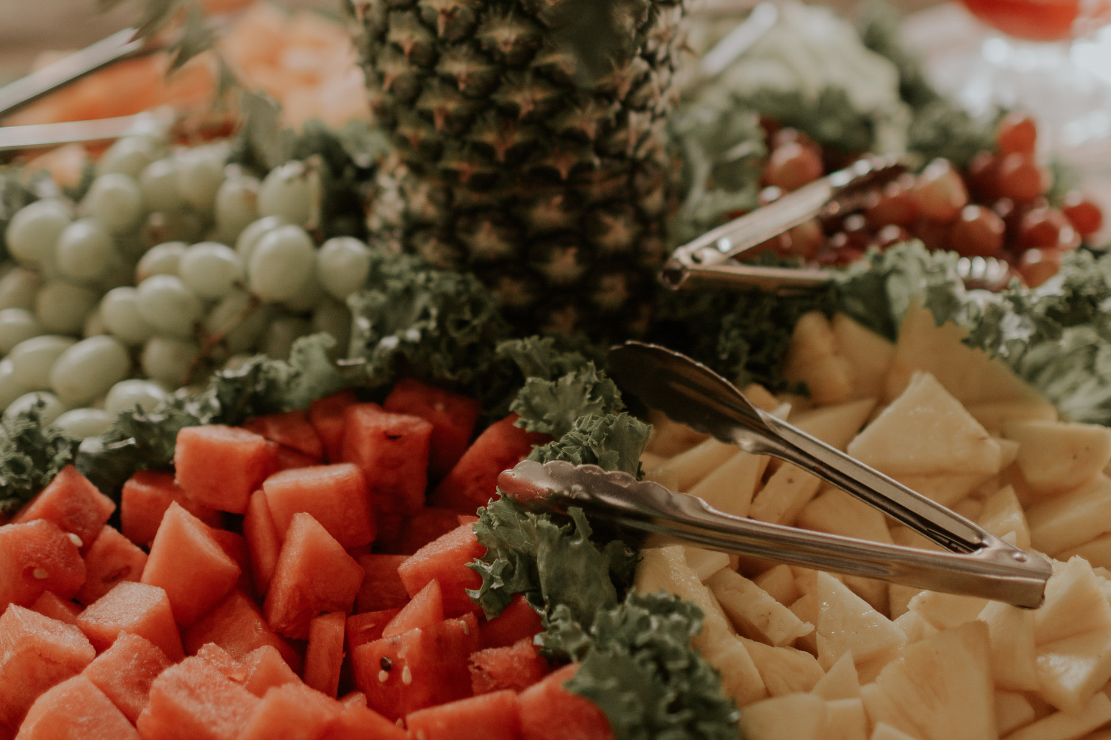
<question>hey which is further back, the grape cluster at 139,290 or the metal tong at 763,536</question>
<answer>grape cluster</answer>
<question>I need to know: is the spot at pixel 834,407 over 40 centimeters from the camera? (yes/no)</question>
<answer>Yes.</answer>
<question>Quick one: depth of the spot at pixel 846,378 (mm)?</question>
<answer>509</answer>
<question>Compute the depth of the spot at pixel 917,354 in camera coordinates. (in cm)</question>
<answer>50.3</answer>
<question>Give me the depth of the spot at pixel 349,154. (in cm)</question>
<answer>60.4</answer>
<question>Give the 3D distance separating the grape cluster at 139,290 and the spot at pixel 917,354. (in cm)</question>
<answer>25.8</answer>
